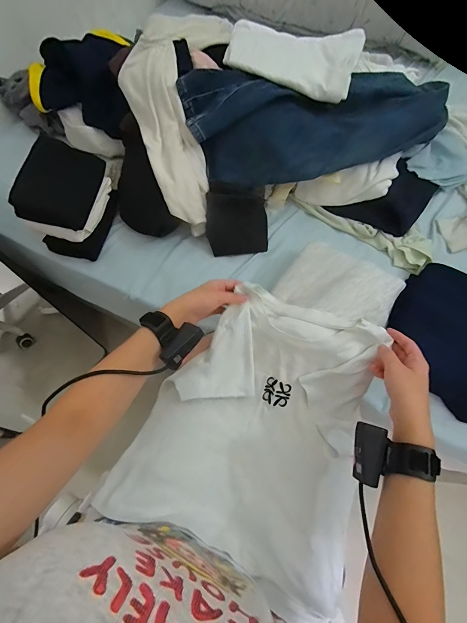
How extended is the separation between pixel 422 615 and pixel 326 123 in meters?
0.773

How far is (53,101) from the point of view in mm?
728

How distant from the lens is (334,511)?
46.2 centimetres

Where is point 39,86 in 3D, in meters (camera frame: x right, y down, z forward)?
(-0.445, -0.517, 0.708)

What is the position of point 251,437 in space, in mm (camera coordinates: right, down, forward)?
(31, 211, 518)

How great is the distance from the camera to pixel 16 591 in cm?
17.8

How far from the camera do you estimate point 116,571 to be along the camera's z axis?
0.214 m

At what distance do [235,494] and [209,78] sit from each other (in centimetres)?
75.9

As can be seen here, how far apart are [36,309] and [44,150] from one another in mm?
1031

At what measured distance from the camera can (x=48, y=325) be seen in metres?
1.346

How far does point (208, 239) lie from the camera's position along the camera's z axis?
683mm

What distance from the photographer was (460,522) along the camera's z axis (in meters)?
1.400

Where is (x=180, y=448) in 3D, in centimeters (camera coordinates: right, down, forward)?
(-8.6, 22.4, 50.5)

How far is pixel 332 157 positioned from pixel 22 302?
1489mm

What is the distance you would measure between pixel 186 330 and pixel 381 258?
484 millimetres

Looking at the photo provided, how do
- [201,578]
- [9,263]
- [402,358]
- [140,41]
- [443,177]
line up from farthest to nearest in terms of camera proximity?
[9,263] → [443,177] → [140,41] → [402,358] → [201,578]

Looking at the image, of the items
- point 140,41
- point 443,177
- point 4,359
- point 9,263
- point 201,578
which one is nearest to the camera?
point 201,578

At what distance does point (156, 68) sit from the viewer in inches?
24.20

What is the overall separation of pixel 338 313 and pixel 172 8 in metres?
1.346

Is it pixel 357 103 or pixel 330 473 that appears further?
pixel 357 103

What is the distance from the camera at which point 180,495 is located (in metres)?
0.474

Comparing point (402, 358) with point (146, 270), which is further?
point (146, 270)

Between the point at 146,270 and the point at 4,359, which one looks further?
the point at 4,359
